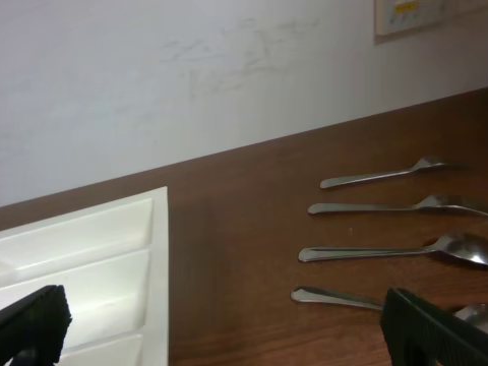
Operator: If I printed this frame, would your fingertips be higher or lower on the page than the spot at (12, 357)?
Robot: The fingertips are higher in the frame.
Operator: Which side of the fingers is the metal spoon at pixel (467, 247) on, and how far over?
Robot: Should be 0.218 metres right.
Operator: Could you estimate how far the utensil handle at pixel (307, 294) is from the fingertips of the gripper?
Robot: Distance is 0.227 metres.
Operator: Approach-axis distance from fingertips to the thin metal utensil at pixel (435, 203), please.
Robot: Around 0.248 metres forward.
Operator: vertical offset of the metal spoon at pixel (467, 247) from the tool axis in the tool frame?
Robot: The gripper's vertical error to the metal spoon at pixel (467, 247), expressed in its own frame, is 0.103 metres down.
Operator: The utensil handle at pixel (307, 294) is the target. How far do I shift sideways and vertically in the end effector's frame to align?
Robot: It's 0.077 metres right and 0.145 metres down in the gripper's frame.
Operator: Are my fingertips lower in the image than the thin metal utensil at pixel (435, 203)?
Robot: Yes.
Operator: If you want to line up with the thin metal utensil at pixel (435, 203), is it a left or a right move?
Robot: I'm going with right.
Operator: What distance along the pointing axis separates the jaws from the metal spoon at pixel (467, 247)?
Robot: Roughly 0.171 metres.
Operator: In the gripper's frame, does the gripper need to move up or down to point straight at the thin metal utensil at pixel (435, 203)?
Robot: The gripper should go down.
